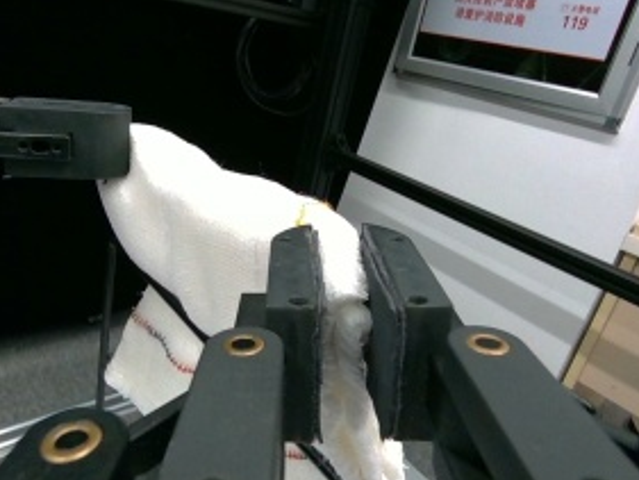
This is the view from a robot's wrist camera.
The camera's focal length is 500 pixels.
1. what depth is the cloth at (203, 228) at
Around 0.15 m.
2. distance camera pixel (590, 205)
1.16 m or so.
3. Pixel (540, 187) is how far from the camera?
I'd say 1.24 m.
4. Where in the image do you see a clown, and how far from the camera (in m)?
I can't tell, because I don't see any clown.
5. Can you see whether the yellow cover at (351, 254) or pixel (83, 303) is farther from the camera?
This photo doesn't show any yellow cover.
